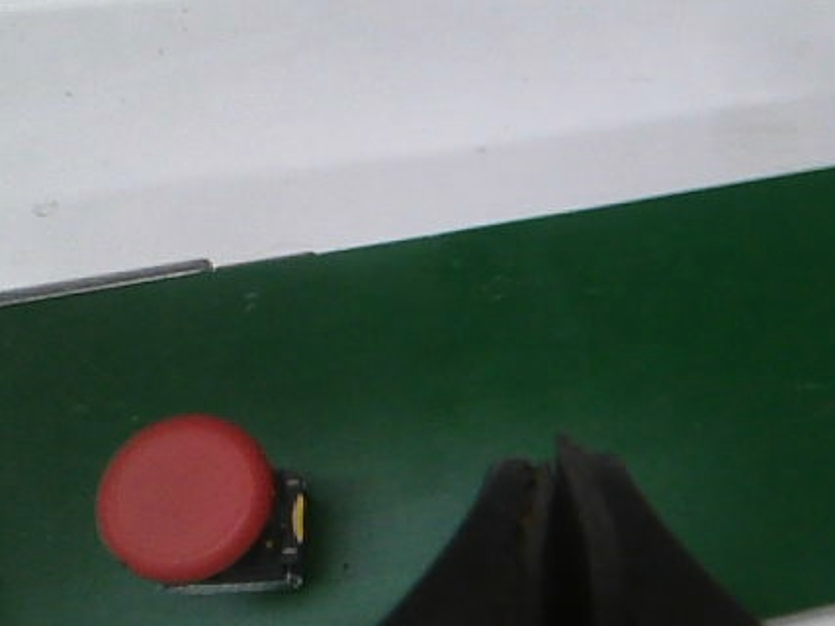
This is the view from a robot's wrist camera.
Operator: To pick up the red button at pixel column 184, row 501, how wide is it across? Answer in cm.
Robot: About 4 cm across.
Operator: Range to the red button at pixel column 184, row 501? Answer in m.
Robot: Estimated at 0.23 m.
